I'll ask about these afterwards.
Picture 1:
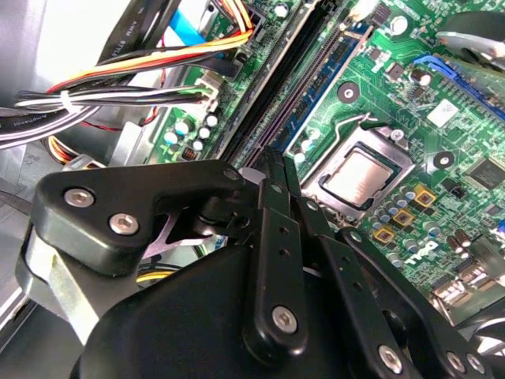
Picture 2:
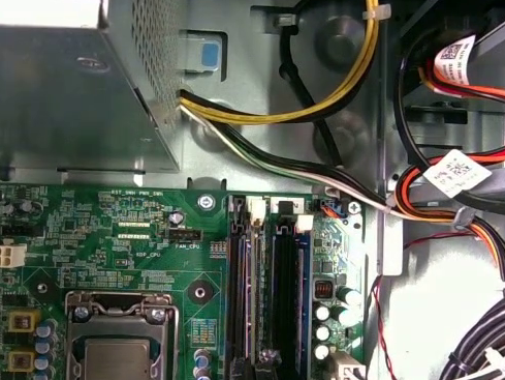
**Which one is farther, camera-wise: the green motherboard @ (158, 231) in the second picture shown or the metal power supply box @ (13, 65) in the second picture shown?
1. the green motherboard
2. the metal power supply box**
1. the green motherboard

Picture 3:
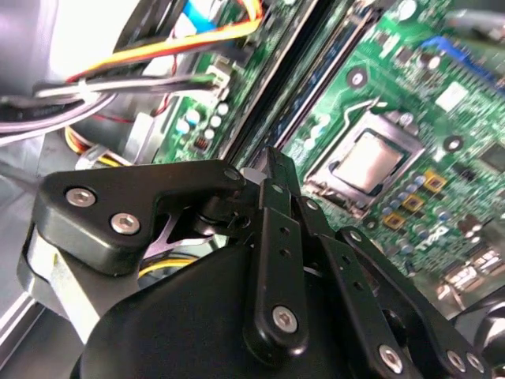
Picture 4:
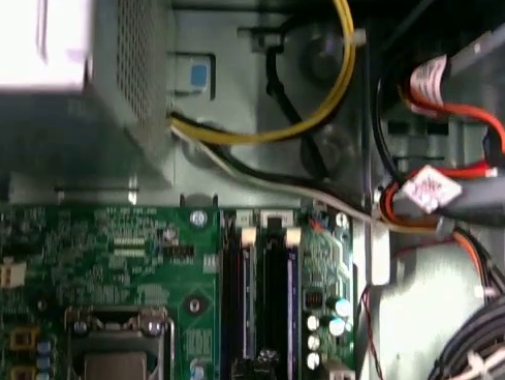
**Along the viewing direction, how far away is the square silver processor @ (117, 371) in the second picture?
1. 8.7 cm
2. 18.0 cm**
2. 18.0 cm

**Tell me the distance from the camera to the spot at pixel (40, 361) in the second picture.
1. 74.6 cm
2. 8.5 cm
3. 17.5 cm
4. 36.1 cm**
3. 17.5 cm

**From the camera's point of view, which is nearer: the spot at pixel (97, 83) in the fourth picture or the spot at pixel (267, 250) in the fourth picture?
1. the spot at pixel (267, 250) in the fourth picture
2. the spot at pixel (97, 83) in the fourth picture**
2. the spot at pixel (97, 83) in the fourth picture

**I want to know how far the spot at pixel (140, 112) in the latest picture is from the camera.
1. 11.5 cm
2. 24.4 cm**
1. 11.5 cm

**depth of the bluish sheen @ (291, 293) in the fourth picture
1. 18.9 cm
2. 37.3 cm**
1. 18.9 cm

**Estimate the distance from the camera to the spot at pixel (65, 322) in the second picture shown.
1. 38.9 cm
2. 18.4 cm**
2. 18.4 cm

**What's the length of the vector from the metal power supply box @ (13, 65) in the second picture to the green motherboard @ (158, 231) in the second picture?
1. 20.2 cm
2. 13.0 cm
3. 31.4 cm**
2. 13.0 cm

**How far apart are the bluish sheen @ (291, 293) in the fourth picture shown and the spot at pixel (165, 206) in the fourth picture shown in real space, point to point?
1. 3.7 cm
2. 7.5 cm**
2. 7.5 cm

